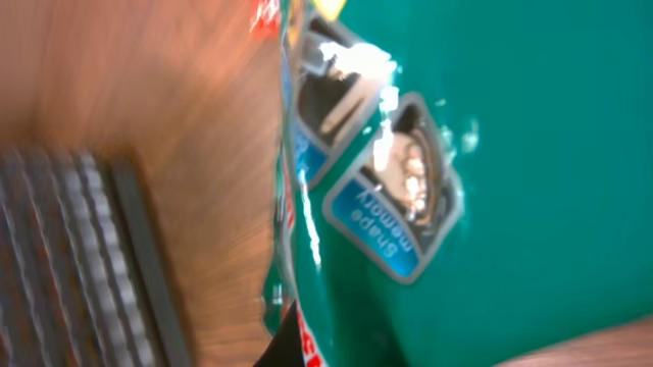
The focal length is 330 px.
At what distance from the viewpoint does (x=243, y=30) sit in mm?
281

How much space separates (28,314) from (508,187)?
1.358 ft

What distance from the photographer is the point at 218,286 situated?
0.360m

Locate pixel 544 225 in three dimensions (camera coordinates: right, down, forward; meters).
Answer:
(0.103, 0.020, 0.153)

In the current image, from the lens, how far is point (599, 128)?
140mm

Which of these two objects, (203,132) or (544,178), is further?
(203,132)

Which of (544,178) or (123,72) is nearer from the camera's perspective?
(544,178)

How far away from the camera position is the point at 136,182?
431mm

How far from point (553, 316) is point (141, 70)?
45.8 centimetres

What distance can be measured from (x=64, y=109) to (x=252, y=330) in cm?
55.4

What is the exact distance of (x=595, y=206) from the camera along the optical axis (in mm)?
142

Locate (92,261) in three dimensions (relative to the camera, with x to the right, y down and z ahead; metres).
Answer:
(-0.255, 0.087, 0.361)

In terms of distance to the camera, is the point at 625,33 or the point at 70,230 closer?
the point at 625,33

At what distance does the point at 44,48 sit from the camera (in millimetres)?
603

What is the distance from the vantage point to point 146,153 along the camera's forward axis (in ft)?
1.387

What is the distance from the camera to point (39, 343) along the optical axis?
1.007 feet

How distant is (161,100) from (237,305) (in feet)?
0.809

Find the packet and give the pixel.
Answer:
[480, 153]
